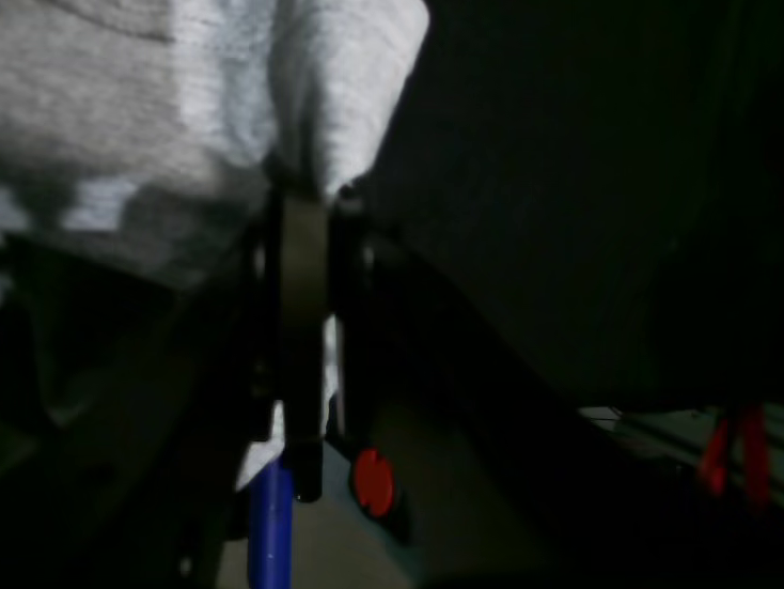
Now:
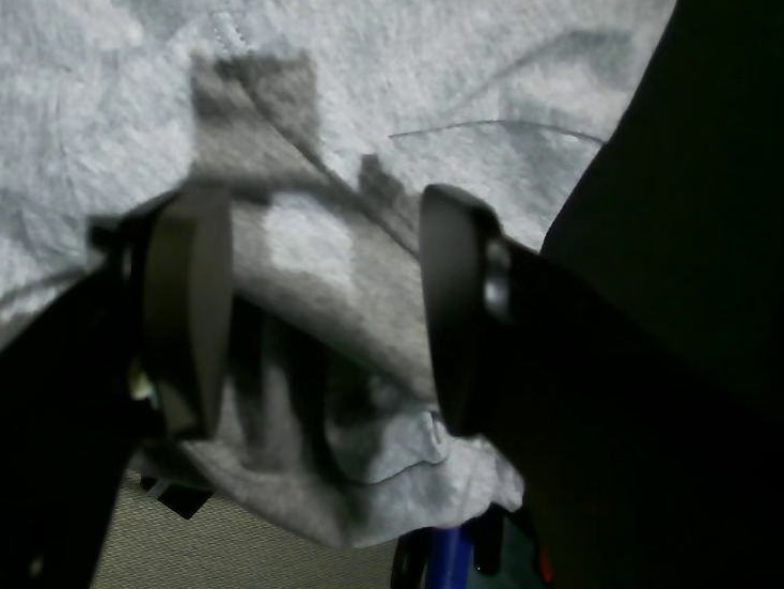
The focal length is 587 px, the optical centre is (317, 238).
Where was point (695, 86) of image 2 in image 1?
out of view
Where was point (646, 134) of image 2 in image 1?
out of view
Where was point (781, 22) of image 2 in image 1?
out of view
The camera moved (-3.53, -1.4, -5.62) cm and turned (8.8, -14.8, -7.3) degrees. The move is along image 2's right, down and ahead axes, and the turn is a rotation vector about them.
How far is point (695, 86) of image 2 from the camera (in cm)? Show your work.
Same point in image 1: out of view, so can't triangulate
Estimated depth ≈ 26.5 cm
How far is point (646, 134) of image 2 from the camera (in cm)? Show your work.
Same point in image 1: out of view, so can't triangulate
Estimated depth ≈ 26.0 cm
